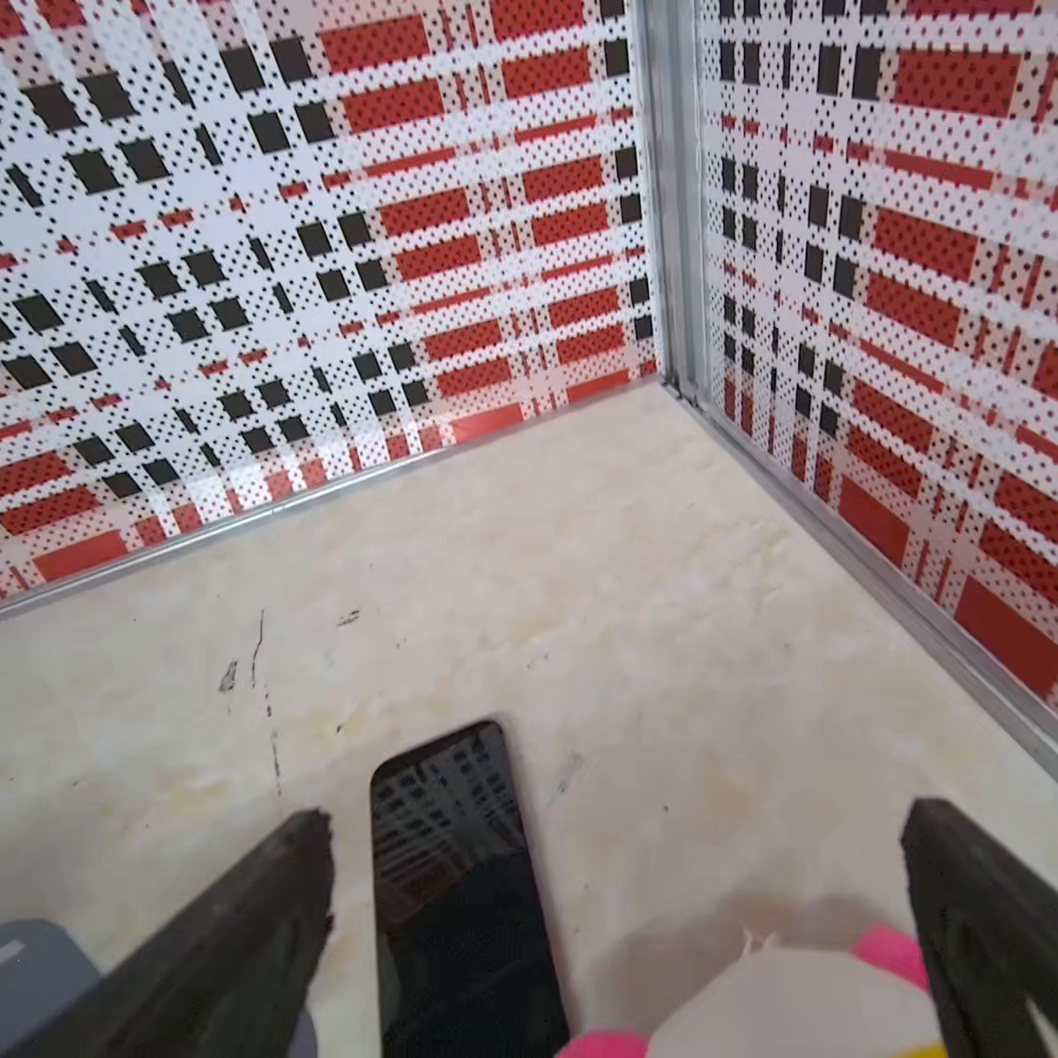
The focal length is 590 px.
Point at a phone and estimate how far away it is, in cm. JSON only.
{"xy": [469, 986], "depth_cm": 24.4}
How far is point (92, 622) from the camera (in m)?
0.435
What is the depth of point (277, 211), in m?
0.439
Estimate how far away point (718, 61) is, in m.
0.434
